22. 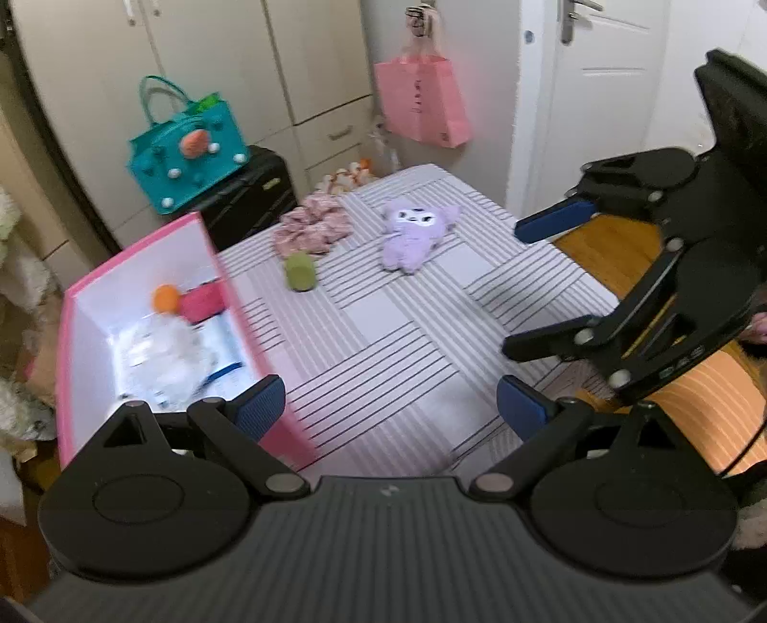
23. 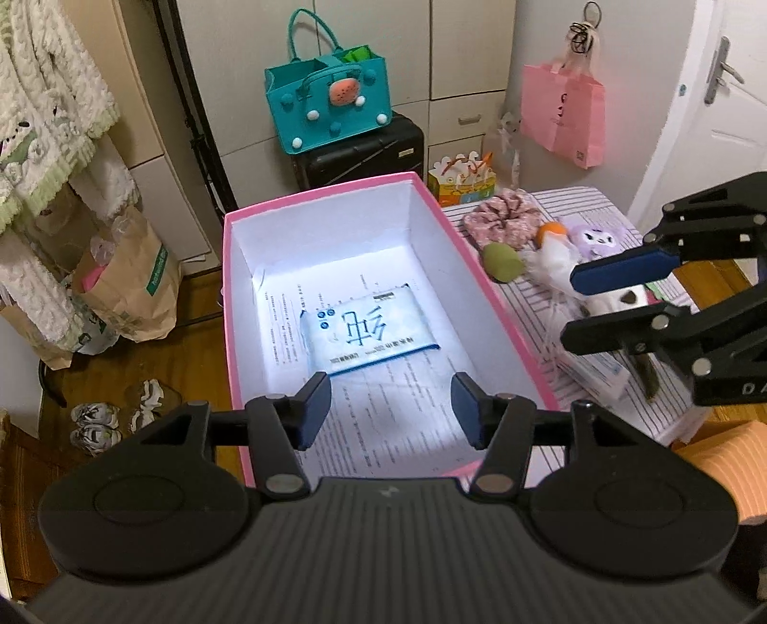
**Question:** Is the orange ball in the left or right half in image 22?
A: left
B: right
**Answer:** A

